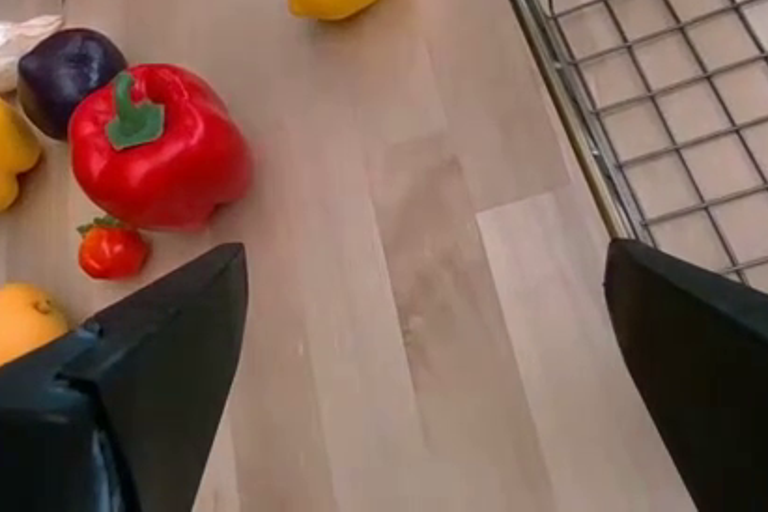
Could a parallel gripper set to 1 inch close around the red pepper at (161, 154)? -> No.
